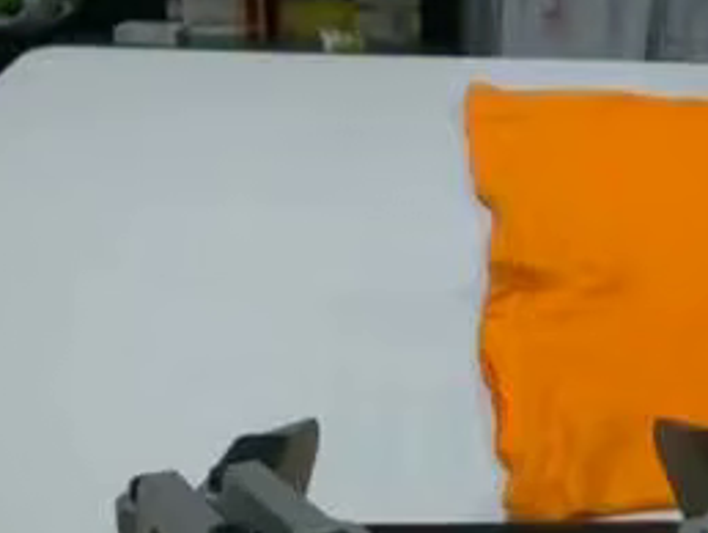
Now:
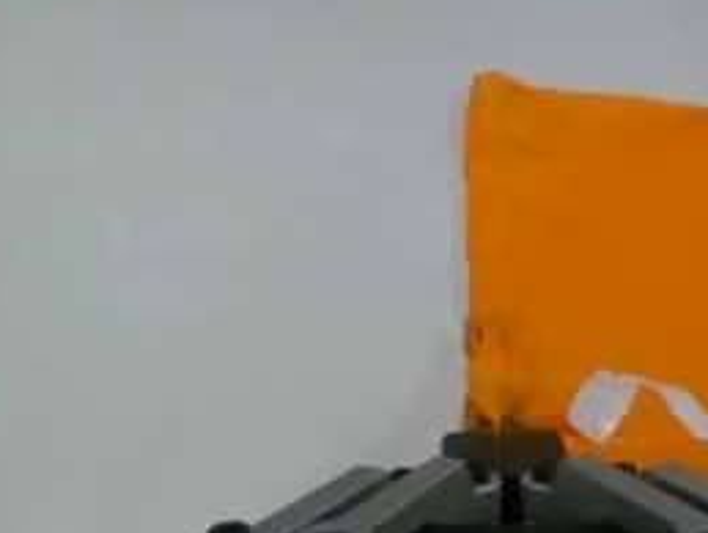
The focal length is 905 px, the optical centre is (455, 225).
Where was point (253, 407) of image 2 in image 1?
[260, 386]
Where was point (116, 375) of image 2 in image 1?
[156, 371]
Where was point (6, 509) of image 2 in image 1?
[81, 456]
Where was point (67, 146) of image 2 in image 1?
[109, 227]
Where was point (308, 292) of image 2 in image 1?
[301, 311]
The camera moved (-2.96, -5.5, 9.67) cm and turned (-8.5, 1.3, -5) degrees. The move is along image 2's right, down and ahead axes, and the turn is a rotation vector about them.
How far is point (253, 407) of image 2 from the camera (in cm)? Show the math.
In image 1: (260, 386)
Lens distortion: small
With the camera's turn undone = (260, 386) rotated by (8.5, -1.3, 5) degrees = (234, 232)
Shift in y = 232 - 407 = -175 px
Pixels from centre = 232 - 225 = 7 px
Depth = (focal length * move down - pixels from centre * move ahead) / shift = (905 * (-5.5) - 7 * 9.67) / (-175) = (-4977.5 - 67.69) / (-175) = -5045.19 / (-175) = 28.8 cm
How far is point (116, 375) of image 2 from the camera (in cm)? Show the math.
In image 1: (156, 371)
Lens distortion: small
With the camera's turn undone = (156, 371) rotated by (8.5, -1.3, 5) degrees = (131, 209)
Shift in y = 209 - 375 = -166 px
Pixels from centre = 209 - 225 = -16 px
Depth = (focal length * move down - pixels from centre * move ahead) / shift = (905 * (-5.5) - (-16) * 9.67) / (-166) = (-4977.5 - (-154.72)) / (-166) = -4822.78 / (-166) = 29.1 cm
